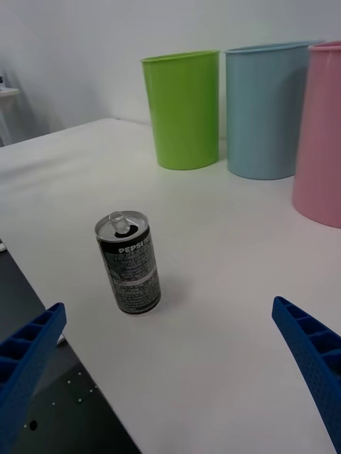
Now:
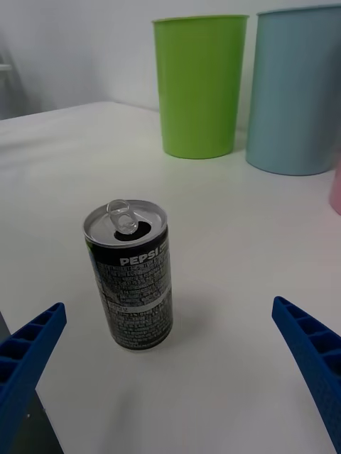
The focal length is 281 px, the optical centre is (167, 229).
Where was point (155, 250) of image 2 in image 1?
[140, 242]
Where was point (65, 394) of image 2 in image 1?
[88, 343]
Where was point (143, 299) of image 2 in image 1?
[136, 276]
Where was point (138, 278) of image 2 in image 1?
[131, 261]
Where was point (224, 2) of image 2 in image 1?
[203, 33]
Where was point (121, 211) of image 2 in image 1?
[118, 218]
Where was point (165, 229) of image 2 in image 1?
[147, 228]
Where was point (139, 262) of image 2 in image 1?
[131, 250]
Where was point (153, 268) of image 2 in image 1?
[140, 254]
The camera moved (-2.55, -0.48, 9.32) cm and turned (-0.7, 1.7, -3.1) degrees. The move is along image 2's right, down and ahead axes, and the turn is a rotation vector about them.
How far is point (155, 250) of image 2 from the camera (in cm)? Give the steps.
Same point in image 1: (140, 242)
Lens distortion: small
Without the rotation = (140, 242) rotated by (0.7, -1.7, 3.1) degrees = (131, 237)
Disparity in x = 131 − 155 = -24 px
Pixels from centre = 131 − 167 = -36 px
Depth = (focal length × move right − pixels from centre × move ahead) ÷ disparity = (281 × (-2.55) − (-36) × 9.32) ÷ (-24) = (-716.55 − (-335.52)) ÷ (-24) = -381.03 ÷ (-24) = 15.9 cm
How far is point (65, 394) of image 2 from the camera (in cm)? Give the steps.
Same point in image 1: (88, 343)
Lens distortion: too large to triangulate
Depth by eye ≈ 18.6 cm
